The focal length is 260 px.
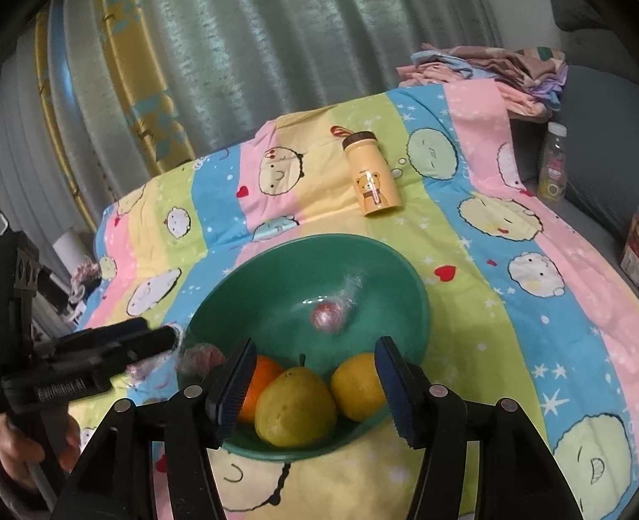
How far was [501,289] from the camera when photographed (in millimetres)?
227

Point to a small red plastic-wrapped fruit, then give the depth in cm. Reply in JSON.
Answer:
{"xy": [329, 317], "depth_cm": 24.9}

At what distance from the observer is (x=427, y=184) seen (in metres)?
0.45

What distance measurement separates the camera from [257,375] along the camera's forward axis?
0.18 meters

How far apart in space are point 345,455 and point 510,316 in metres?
0.20

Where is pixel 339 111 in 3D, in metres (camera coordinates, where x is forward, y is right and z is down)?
(0.453, 0.041, -0.301)

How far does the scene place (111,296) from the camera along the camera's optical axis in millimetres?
531

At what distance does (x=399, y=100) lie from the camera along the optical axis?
0.43 metres

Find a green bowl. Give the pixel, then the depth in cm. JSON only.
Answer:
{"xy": [277, 274], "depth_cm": 27.3}

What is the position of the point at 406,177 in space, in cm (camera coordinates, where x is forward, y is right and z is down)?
(44.5, 16.3, -15.6)

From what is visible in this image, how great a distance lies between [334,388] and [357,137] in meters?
0.38

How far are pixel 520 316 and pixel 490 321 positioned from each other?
38 mm

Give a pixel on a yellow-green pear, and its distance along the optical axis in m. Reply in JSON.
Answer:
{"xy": [296, 411], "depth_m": 0.130}

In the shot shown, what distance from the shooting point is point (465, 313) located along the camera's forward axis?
0.22m

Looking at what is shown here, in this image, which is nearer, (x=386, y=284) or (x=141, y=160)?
(x=386, y=284)

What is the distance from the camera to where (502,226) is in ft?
1.04

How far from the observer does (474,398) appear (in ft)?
0.50

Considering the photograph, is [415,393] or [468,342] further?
[468,342]

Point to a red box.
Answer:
[638, 253]

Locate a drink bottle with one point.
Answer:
[553,162]

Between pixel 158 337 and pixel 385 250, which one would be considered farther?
pixel 385 250

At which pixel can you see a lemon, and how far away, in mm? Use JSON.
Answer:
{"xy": [354, 390], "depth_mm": 148}

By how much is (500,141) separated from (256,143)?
1.657ft
